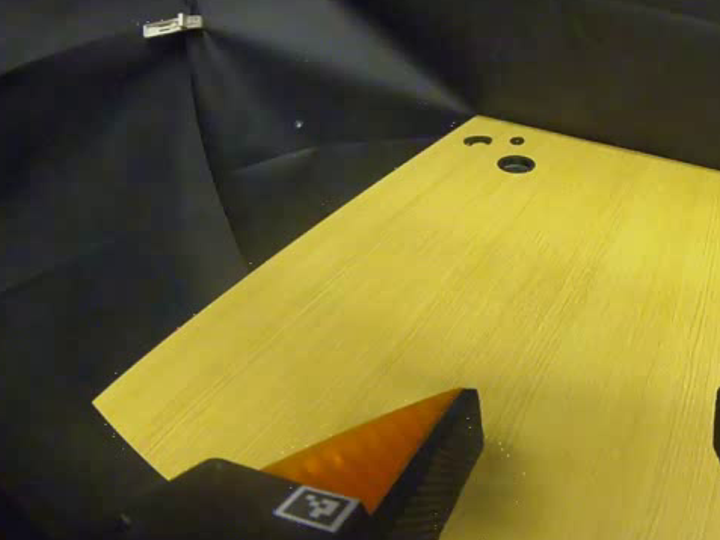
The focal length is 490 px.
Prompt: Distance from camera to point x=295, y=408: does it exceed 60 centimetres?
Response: No.

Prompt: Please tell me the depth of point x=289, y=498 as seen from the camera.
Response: Looking through the camera, point x=289, y=498 is about 9.7 centimetres away.

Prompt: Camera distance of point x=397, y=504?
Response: In camera coordinates, point x=397, y=504 has a depth of 10.3 centimetres.

